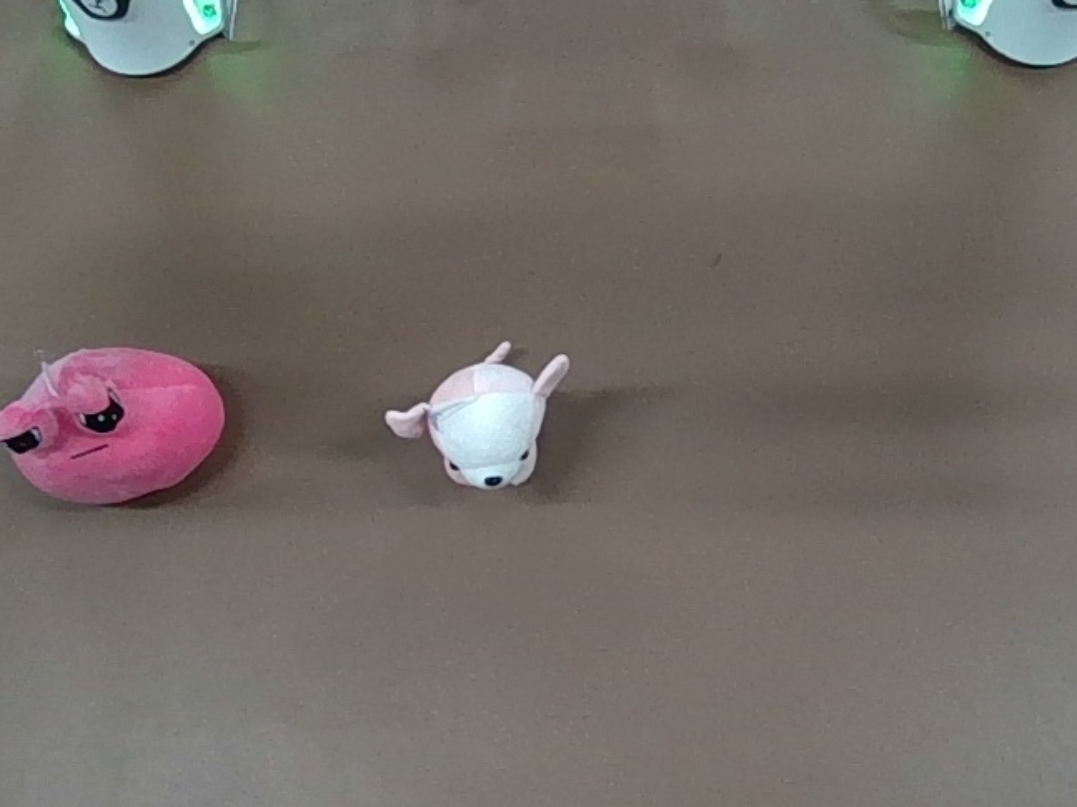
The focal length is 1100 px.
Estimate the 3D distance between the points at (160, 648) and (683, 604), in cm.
50.7
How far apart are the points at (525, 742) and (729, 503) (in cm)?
30.5
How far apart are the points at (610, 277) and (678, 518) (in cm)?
27.7
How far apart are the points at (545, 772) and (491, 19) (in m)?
0.85
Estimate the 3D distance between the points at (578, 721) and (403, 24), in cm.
83.2
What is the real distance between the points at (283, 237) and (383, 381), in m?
0.21
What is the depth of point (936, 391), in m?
1.14
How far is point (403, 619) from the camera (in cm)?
106.6
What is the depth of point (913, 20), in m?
1.31
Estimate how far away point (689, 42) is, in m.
1.29
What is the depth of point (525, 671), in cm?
104.6
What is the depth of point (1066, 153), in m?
1.23
